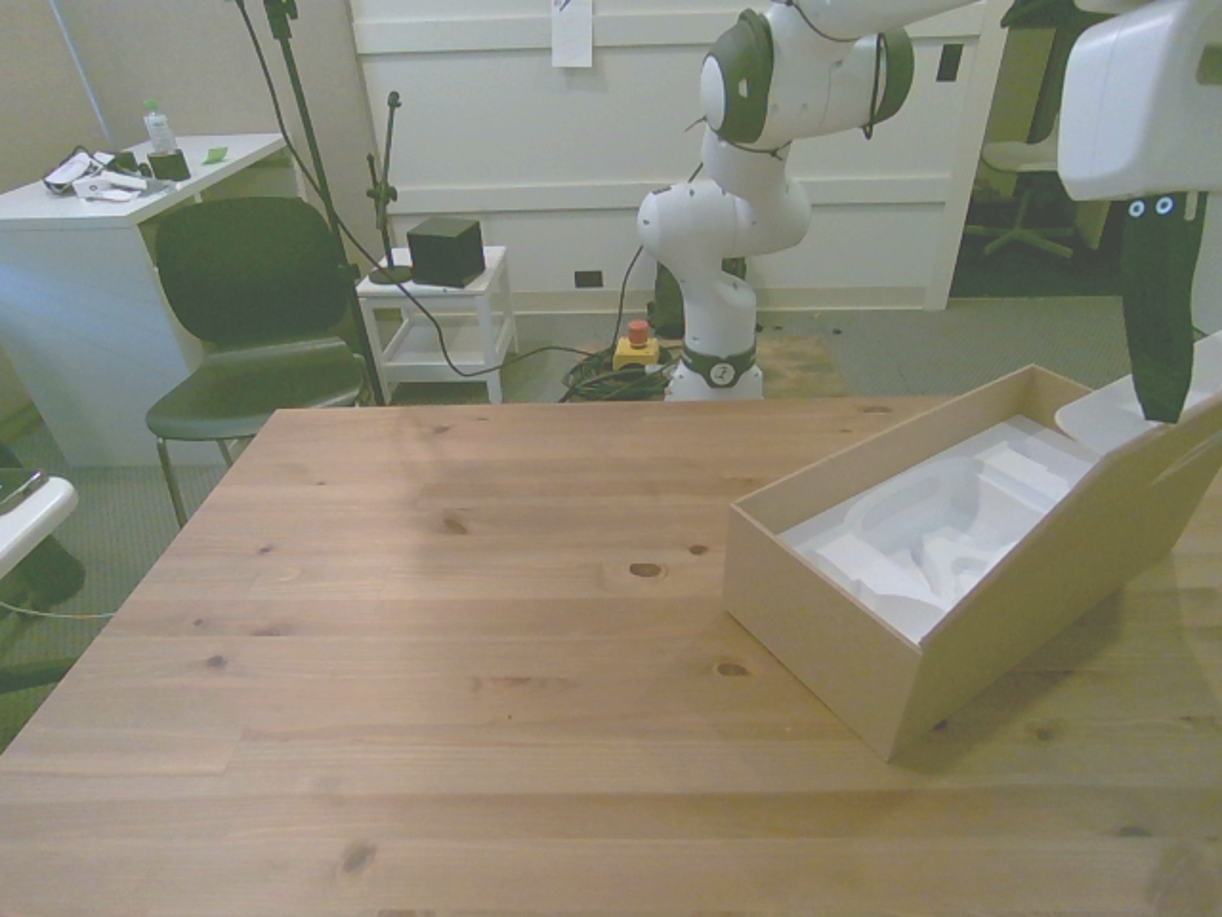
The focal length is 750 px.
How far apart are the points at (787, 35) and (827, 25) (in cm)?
5.4
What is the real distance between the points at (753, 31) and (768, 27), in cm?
1.6
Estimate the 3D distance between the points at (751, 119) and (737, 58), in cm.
5.6
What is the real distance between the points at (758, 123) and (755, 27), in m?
0.08
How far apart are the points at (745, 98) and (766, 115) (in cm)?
2.9
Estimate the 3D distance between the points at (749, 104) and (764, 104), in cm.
1.5
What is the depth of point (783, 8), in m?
0.69
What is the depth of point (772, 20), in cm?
70.5
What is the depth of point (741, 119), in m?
0.74
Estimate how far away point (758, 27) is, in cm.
69.9
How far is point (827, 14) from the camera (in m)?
0.63
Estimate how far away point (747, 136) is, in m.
0.76
